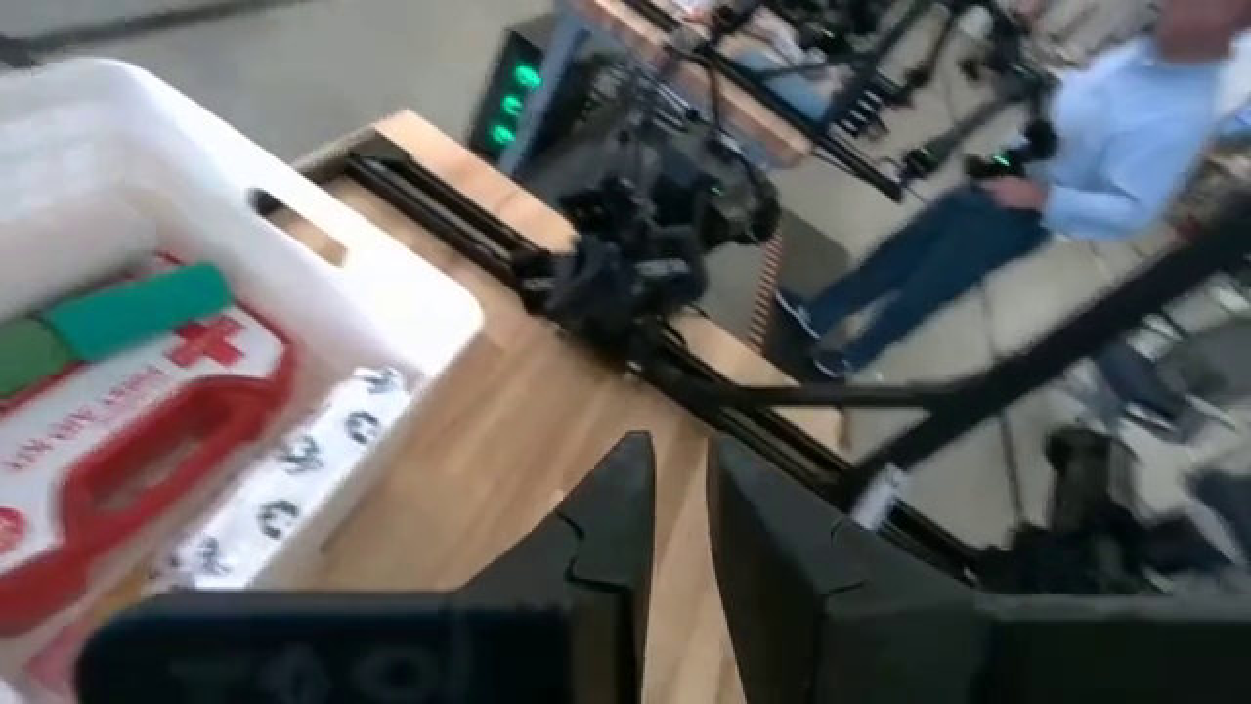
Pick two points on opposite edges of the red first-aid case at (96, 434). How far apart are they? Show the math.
True size ≈ 10.6 cm
Edges: (50, 383), (165, 511)
Size in the image = √((165 − 50)² + (511 − 383)²) = 172 px
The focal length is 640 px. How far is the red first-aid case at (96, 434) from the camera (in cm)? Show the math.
Distance from the camera = focal length × true size / size in the image = 640 × 10.6 / 172 = 39.4 cm
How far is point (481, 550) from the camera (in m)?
0.555
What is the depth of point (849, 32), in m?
1.590
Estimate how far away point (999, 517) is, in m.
2.493
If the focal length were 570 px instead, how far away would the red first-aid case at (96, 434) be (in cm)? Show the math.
Distance from the camera = focal length × true size / size in the image = 570 × 10.6 / 172 = 35.1 cm
